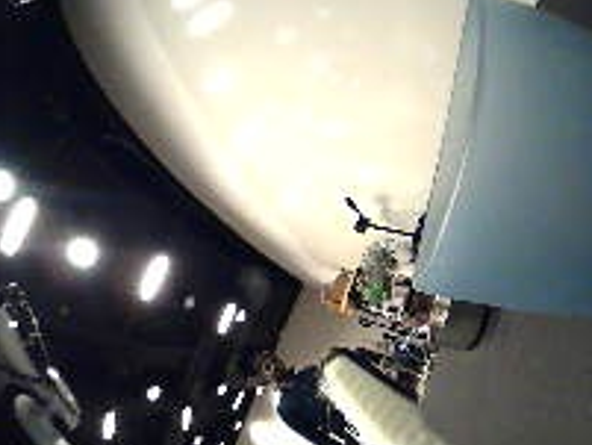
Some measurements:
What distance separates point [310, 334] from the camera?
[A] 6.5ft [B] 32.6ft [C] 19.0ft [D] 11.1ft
[C] 19.0ft

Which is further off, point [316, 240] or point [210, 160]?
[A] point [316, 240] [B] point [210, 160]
[A] point [316, 240]

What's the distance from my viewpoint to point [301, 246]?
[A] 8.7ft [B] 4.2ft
[A] 8.7ft

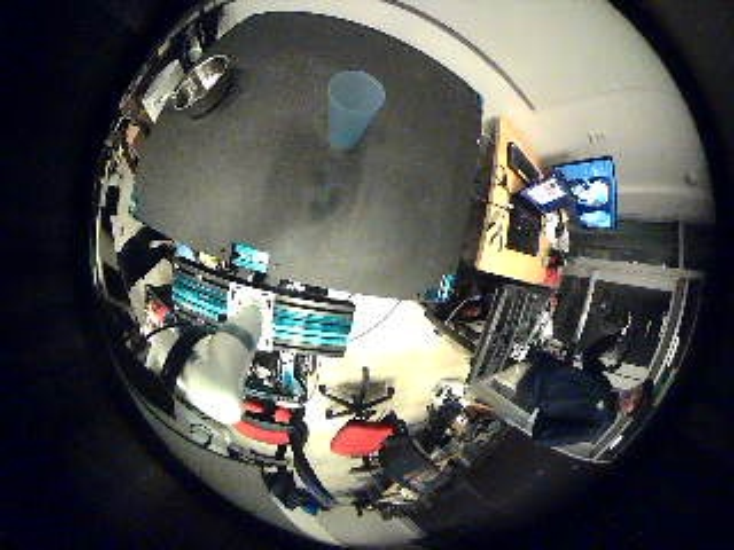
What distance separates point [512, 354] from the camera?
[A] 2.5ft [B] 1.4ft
[A] 2.5ft

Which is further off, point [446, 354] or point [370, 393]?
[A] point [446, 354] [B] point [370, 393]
[A] point [446, 354]

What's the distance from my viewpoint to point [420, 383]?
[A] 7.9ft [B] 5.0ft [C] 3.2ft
[B] 5.0ft

